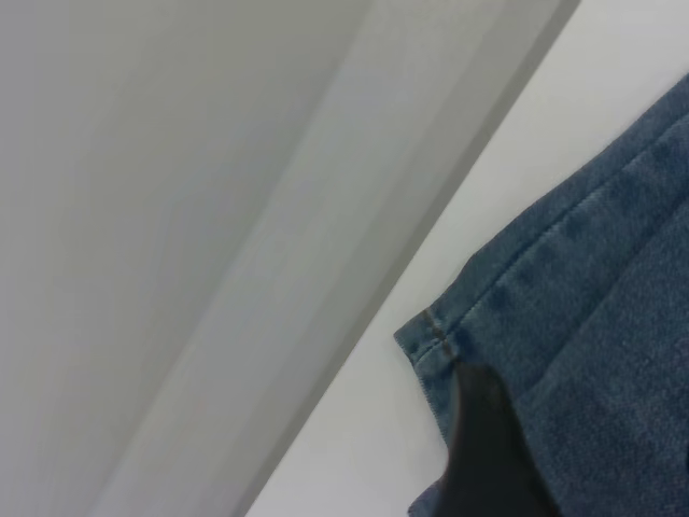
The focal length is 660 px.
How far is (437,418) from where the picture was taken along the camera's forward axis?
9.34 inches

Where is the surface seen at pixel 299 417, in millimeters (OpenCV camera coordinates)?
(-21, 63, 273)

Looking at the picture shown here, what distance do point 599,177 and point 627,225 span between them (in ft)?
0.06

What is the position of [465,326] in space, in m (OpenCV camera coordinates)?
(0.041, 0.022, 0.239)

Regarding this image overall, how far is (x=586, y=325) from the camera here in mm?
219

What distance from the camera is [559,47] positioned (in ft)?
0.80

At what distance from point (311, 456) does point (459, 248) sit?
0.10 metres

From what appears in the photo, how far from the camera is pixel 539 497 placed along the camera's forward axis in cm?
8.5

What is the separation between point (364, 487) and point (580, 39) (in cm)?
18.3

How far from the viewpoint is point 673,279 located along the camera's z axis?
0.681ft

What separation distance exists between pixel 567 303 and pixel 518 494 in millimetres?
152

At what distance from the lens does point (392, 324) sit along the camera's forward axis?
0.845 ft

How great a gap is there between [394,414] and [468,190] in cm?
9.0

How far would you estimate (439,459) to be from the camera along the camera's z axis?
23.6 centimetres

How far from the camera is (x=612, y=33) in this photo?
23.5cm

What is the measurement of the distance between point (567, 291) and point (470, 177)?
0.189ft

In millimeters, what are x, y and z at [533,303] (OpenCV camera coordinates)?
(63, 13, 230)

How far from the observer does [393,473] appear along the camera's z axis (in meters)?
0.24
